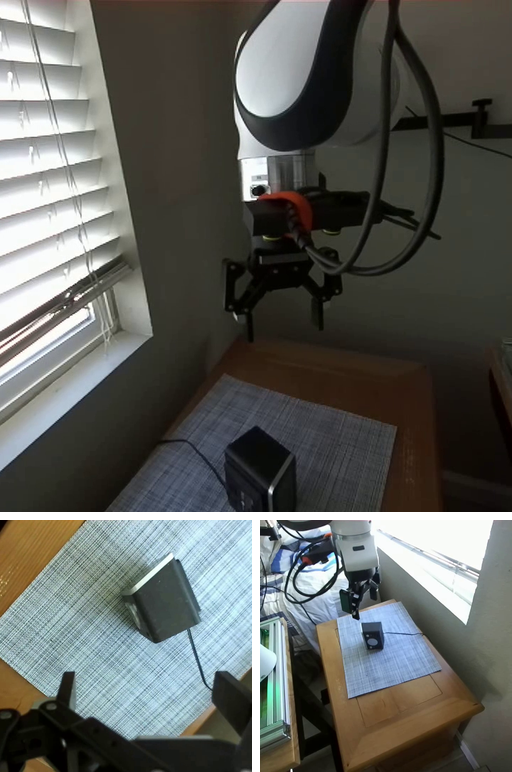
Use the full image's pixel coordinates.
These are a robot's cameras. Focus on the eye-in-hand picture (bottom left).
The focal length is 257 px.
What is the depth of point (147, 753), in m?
0.077
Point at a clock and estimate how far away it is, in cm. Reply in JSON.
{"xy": [165, 601], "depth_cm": 27.5}
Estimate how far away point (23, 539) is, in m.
0.348
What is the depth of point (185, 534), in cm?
35.1
